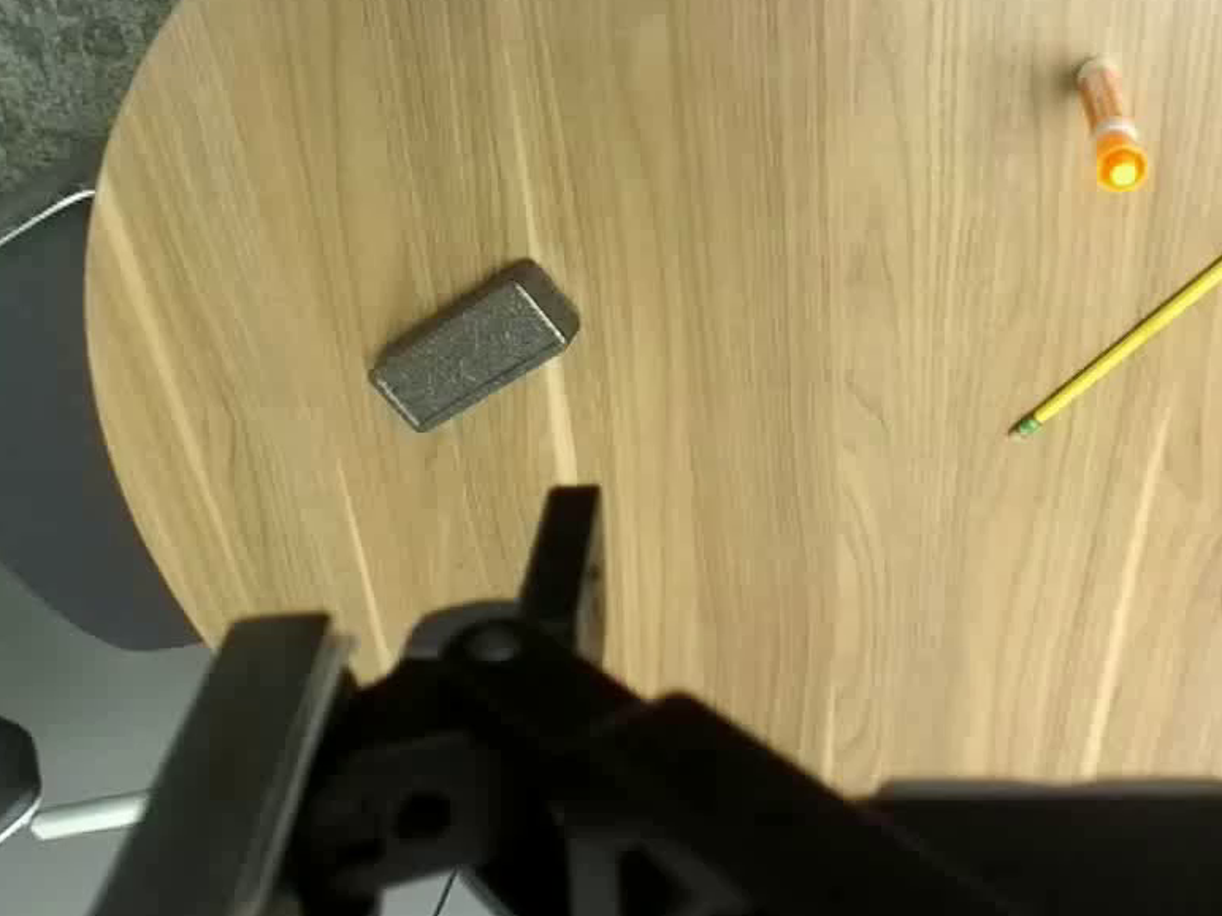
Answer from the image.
The camera sees the yellow pencil at a depth of fifty-nine centimetres.
Seen from the camera, of the dark grey eraser and the marker the further one is the dark grey eraser.
The real width of the dark grey eraser is roughly six centimetres.
